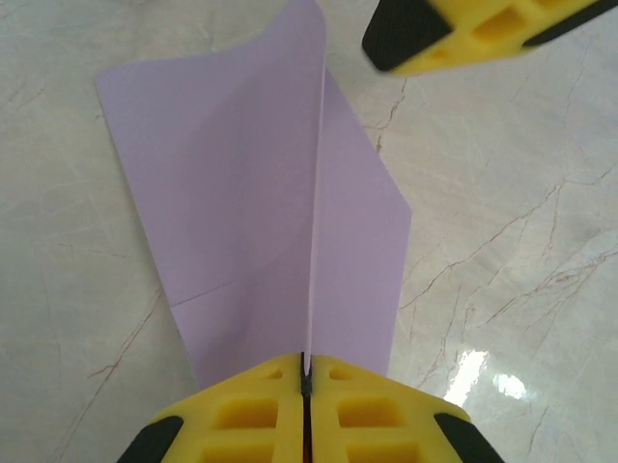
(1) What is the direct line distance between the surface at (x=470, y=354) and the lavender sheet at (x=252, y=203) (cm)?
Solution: About 9.6 centimetres.
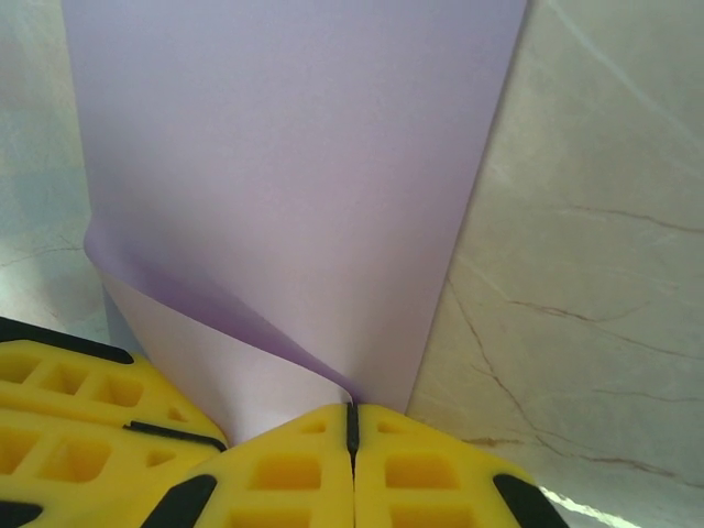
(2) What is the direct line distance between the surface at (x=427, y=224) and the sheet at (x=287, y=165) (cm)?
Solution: About 2.9 centimetres.
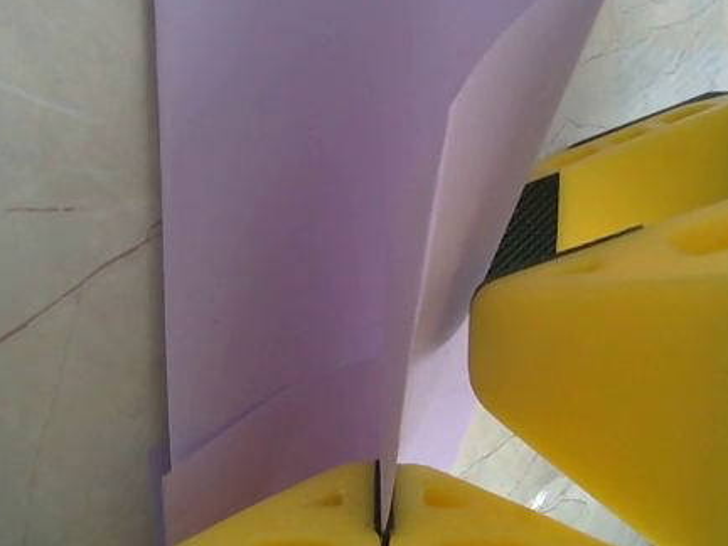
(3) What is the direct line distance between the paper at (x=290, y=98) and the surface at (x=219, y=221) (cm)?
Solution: About 2.0 centimetres.
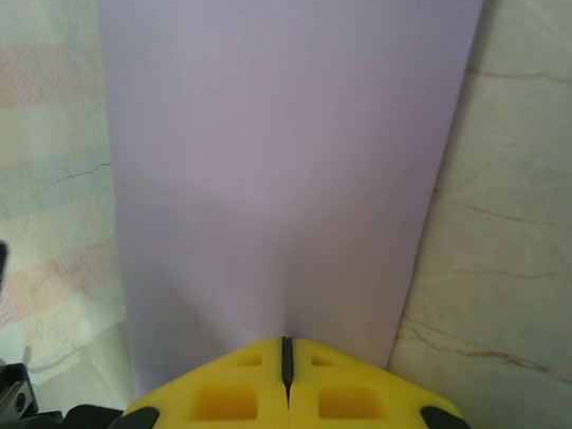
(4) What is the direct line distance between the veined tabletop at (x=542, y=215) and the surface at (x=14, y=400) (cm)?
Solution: About 16.1 centimetres.
